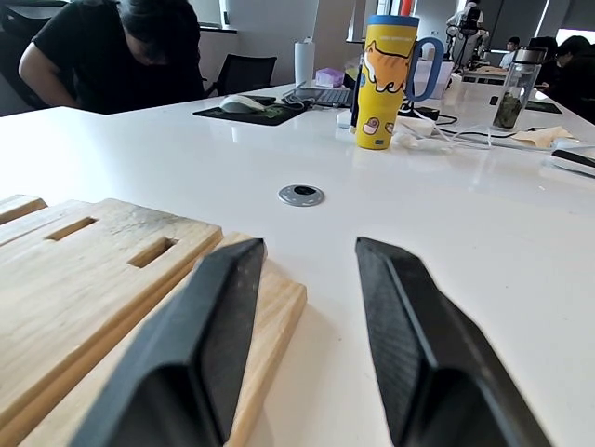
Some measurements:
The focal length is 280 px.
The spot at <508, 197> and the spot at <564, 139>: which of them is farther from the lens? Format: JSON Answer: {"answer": "spot at <564, 139>"}
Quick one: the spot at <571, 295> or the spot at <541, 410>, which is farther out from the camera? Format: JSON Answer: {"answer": "spot at <571, 295>"}
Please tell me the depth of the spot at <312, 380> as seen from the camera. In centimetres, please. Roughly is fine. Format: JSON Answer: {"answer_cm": 16}
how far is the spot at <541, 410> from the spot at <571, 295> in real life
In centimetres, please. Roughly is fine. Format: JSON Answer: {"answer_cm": 12}
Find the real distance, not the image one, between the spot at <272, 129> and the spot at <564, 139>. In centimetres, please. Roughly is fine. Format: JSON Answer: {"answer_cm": 61}
